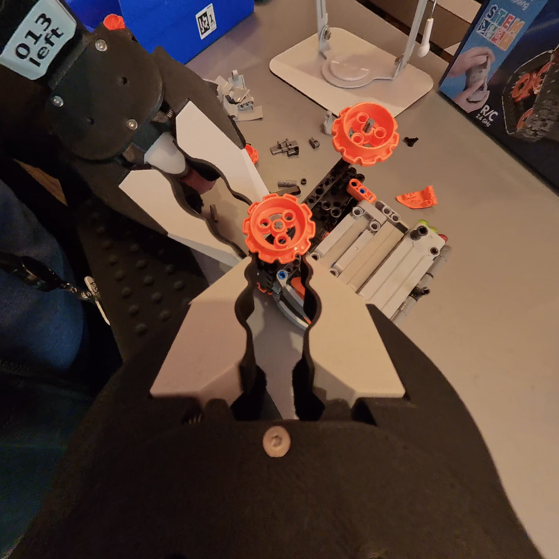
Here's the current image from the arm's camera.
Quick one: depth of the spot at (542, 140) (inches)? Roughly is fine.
Looking through the camera, the spot at (542, 140) is about 11 inches away.
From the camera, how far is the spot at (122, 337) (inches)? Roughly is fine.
Looking through the camera, the spot at (122, 337) is about 9 inches away.
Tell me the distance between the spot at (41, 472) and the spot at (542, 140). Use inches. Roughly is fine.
Straight-line distance, the spot at (41, 472) to the spot at (542, 140): 22 inches.
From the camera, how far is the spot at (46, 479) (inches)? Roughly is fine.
From the viewpoint of this photo, the spot at (46, 479) is 6 inches away.
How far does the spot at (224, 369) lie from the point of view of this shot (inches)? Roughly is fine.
From the lens, the spot at (224, 369) is about 3 inches away.
